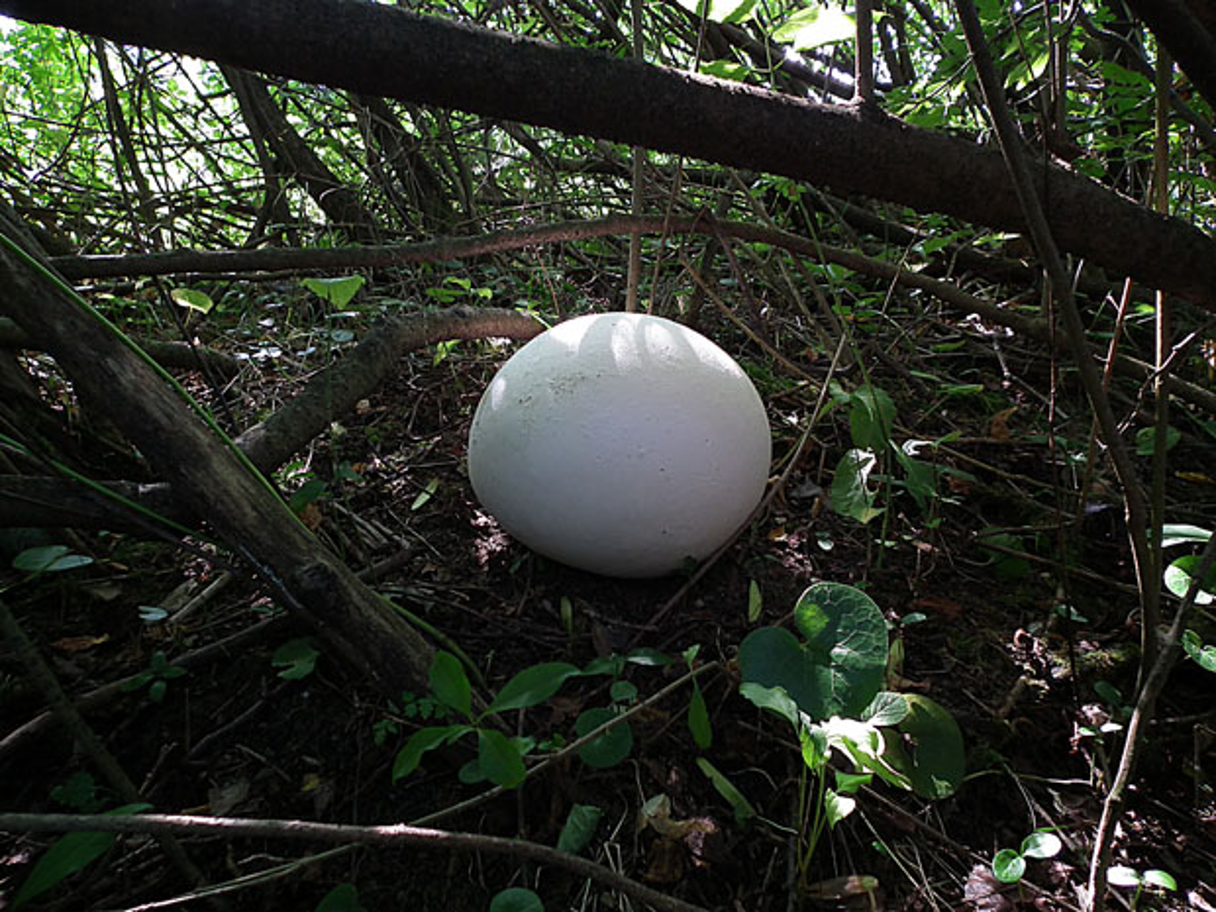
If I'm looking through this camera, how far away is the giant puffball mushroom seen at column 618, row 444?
around 29.6 inches
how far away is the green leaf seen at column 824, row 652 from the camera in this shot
around 23.0 inches
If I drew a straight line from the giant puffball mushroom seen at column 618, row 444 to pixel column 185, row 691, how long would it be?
around 16.1 inches
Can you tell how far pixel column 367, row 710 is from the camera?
around 26.1 inches
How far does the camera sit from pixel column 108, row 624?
around 29.9 inches
